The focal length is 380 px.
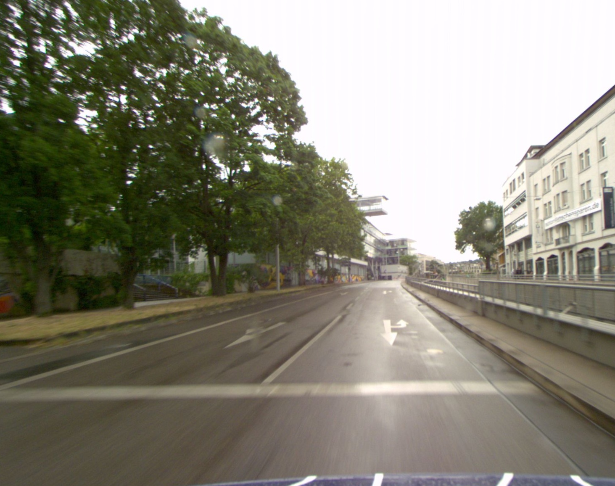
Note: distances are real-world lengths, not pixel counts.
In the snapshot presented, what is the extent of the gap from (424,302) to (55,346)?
50.1ft

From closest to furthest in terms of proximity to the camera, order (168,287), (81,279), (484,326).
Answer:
(484,326), (81,279), (168,287)

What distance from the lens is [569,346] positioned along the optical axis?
569 centimetres

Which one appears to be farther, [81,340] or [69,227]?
[69,227]

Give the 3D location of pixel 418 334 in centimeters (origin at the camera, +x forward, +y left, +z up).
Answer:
(1022, -320, -259)

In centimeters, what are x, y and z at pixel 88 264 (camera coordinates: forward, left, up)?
(2591, 1260, -151)

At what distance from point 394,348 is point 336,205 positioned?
29.6 m

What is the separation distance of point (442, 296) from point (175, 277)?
2802 centimetres

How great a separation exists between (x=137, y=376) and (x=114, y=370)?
91cm

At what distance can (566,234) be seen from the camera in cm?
4203

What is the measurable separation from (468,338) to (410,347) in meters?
1.75

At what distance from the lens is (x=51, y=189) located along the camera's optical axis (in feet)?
60.8

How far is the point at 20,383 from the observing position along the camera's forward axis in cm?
735

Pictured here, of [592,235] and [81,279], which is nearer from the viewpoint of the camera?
[81,279]

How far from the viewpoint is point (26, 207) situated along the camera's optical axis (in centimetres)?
1541

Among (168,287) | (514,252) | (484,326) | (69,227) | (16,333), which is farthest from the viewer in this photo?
(514,252)

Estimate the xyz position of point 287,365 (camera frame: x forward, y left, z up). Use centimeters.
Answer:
(736, 32, -236)

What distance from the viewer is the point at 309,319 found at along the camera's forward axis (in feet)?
49.9

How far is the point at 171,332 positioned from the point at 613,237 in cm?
3895

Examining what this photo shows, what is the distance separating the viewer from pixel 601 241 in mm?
34279

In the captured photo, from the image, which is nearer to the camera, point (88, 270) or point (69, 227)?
point (69, 227)

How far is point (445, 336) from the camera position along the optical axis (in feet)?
32.2

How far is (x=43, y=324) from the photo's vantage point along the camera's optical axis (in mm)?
15244
